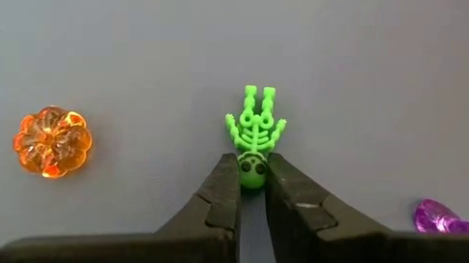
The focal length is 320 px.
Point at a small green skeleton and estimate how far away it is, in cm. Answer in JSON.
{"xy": [252, 131], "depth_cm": 10.4}
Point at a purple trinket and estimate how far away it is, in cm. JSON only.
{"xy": [444, 217], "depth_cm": 10.5}
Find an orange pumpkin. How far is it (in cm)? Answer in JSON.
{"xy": [54, 141], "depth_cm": 9.7}
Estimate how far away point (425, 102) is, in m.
0.119
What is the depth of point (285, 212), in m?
0.076
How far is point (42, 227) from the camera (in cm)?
9.7
